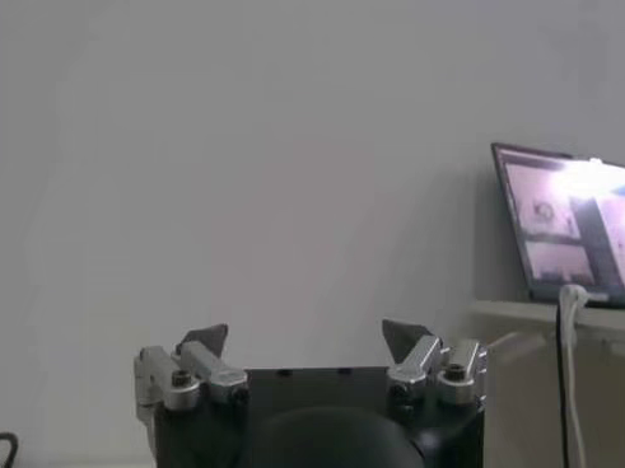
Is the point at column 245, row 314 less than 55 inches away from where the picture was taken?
Yes.
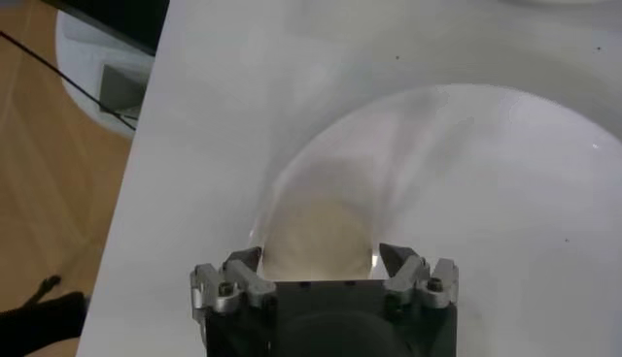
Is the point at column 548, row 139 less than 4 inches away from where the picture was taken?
No.
